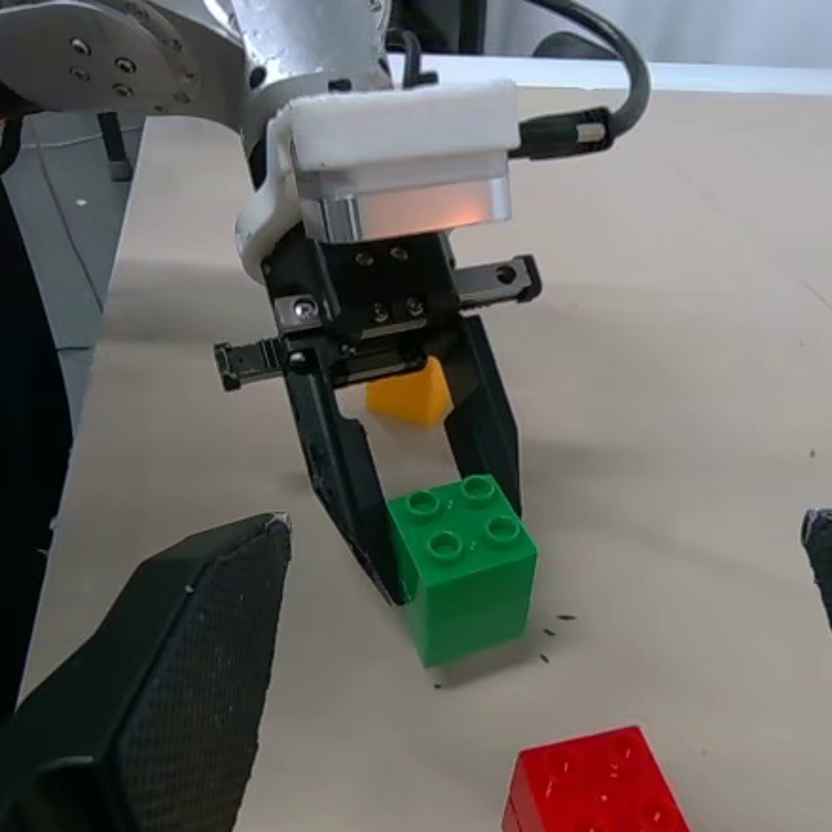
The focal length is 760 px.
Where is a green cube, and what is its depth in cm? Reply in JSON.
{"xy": [469, 554], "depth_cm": 18.6}
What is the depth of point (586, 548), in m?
0.25
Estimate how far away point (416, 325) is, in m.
0.21
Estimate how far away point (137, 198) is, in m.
0.43
